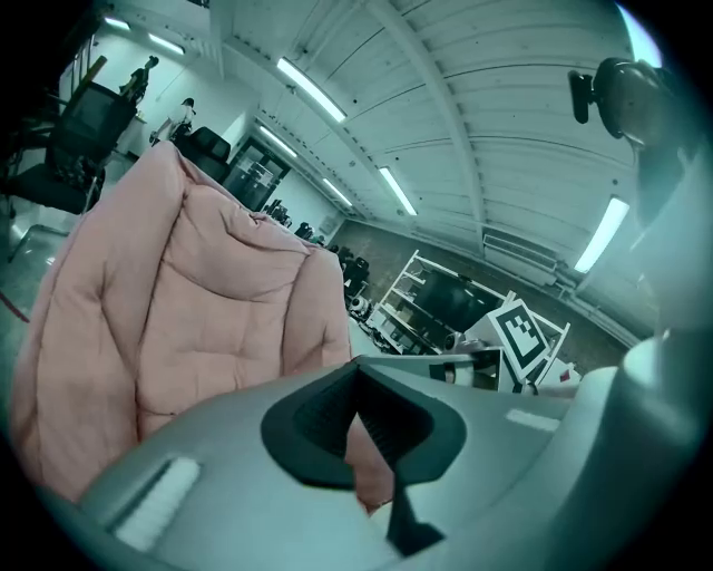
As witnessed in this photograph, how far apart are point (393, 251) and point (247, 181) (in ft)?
15.09

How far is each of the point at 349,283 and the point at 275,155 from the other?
4334 mm

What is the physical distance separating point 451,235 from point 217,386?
14.331 feet

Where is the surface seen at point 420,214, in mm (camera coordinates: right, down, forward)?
(1518, -1677, 3682)

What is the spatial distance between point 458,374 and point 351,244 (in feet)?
16.56

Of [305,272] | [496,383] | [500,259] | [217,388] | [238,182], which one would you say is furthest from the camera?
[238,182]

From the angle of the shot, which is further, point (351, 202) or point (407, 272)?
point (351, 202)

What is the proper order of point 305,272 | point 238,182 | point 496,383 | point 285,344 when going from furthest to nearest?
point 238,182 → point 305,272 → point 285,344 → point 496,383

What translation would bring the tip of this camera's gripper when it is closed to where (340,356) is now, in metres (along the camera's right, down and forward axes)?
(-0.054, 0.147, 0.339)

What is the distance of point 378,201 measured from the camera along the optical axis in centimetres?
429.7

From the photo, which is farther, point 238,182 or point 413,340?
point 238,182

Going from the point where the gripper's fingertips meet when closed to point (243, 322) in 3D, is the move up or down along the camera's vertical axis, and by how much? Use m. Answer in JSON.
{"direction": "down", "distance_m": 0.043}

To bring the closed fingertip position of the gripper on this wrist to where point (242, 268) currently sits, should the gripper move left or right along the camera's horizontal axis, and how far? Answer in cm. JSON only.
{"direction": "left", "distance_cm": 28.6}

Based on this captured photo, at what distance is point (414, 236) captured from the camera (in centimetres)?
419.5

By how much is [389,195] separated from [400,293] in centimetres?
214.5

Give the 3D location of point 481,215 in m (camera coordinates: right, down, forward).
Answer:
(2.062, -1.145, 2.281)

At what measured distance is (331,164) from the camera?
3.88 meters

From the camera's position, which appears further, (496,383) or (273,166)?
(273,166)

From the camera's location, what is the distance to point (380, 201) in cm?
422.8

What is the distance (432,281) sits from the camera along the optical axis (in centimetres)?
299.5

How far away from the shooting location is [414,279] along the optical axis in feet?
10.98

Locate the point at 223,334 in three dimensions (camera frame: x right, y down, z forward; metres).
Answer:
(-0.318, 0.117, 0.332)

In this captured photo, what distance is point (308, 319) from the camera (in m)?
0.47

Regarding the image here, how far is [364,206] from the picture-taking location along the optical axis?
177.25 inches

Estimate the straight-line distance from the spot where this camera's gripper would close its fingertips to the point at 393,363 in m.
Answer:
0.02

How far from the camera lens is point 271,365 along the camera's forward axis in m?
0.40

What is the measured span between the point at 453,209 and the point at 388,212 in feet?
6.56
